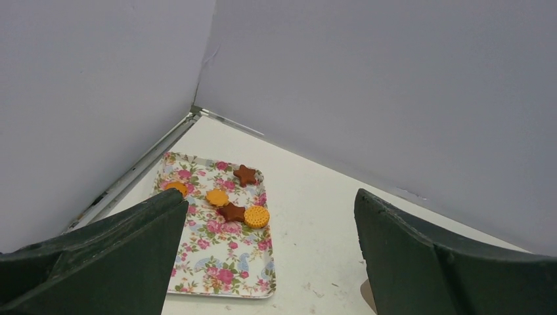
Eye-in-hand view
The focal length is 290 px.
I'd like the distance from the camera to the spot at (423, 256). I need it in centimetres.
7.5 cm from the camera.

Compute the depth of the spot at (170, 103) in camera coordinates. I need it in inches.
It's about 25.2 in away.

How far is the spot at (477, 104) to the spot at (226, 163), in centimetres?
It comes to 59.0 cm.

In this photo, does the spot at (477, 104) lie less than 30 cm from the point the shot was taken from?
No.

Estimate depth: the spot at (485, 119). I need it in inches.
I'd estimate 26.3 in.

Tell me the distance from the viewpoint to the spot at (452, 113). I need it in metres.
Roughly 0.676 m from the viewpoint.

